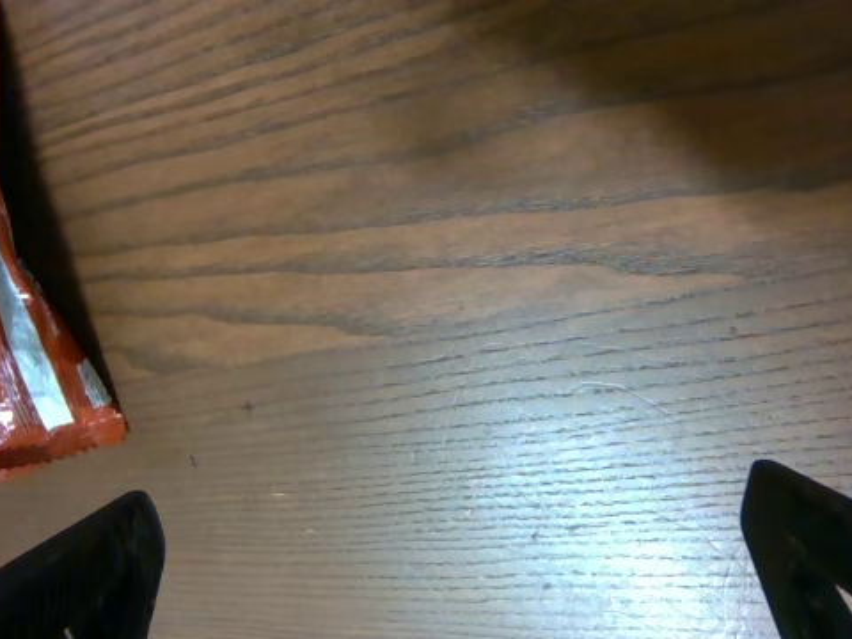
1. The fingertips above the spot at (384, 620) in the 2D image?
yes
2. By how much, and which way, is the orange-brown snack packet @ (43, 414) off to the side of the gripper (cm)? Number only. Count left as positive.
+14
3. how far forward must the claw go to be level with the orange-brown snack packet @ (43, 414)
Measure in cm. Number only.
10
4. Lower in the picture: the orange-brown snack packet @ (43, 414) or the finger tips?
the finger tips
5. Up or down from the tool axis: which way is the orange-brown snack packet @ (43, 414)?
down
